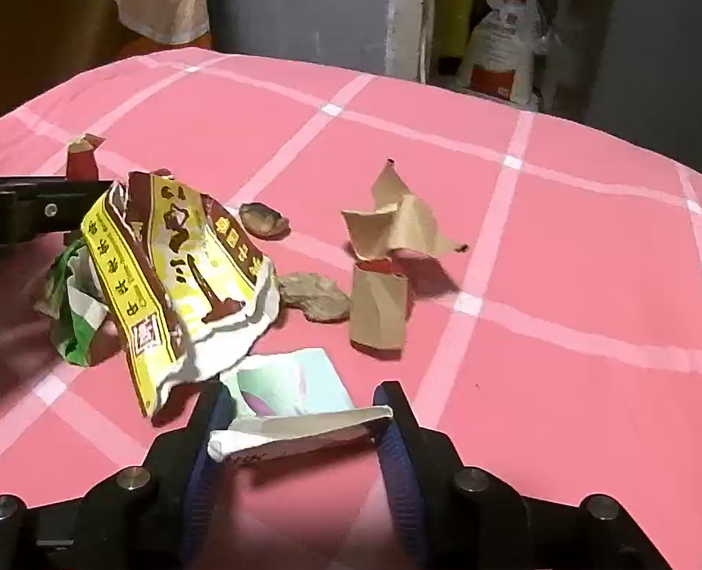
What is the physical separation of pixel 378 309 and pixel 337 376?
0.024m

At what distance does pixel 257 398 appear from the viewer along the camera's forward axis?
120 millimetres

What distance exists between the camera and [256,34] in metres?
0.585

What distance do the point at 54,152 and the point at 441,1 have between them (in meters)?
1.422

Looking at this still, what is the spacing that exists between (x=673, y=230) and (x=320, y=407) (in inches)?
7.15

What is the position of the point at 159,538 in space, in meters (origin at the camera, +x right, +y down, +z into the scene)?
(-0.030, 0.042, 0.061)

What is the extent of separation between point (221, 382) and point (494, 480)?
3.20 inches

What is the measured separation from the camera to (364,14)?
533 millimetres

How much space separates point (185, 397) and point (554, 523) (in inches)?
4.05

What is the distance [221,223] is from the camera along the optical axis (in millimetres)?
145

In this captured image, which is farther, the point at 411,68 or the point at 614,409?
the point at 411,68

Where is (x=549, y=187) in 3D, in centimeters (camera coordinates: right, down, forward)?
(10.1, -4.8, 20.8)

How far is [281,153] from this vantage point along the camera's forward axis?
21.9cm

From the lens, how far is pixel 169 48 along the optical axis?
1.390ft

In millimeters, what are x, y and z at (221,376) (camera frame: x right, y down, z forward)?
(-37, 27, 126)

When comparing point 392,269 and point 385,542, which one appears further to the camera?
point 392,269

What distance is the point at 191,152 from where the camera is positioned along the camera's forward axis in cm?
21.3

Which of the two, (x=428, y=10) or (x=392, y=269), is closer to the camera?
(x=392, y=269)

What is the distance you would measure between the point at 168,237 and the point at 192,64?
0.210 meters

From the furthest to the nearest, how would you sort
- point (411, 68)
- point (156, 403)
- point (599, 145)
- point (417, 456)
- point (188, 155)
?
point (411, 68) > point (599, 145) > point (188, 155) > point (156, 403) > point (417, 456)

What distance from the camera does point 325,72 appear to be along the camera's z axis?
28.1 centimetres

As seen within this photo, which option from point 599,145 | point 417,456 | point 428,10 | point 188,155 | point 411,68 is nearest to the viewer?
point 417,456

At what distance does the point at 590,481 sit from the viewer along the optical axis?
10.9 cm
